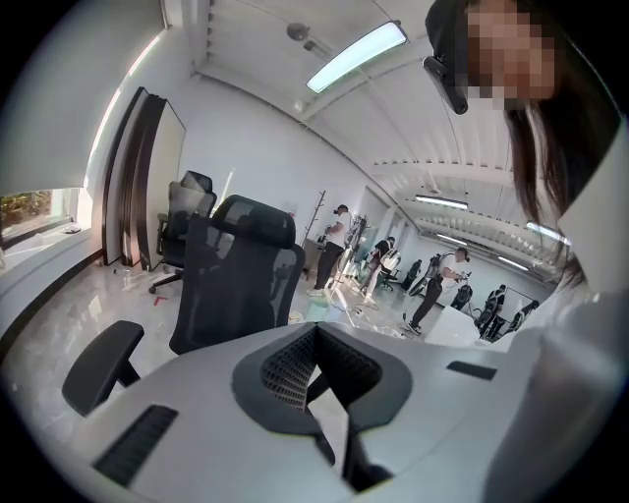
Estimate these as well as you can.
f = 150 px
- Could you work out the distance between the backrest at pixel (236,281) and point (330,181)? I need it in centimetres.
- 289.5 centimetres
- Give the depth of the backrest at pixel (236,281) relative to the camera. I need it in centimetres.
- Estimated at 51.5 centimetres.
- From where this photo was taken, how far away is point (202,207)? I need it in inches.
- It's 53.0 inches away.
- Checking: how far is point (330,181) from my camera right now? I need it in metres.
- Depth: 2.887 metres.
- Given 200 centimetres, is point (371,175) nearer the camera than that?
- No.
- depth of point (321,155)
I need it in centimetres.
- Maybe 262.2 centimetres.
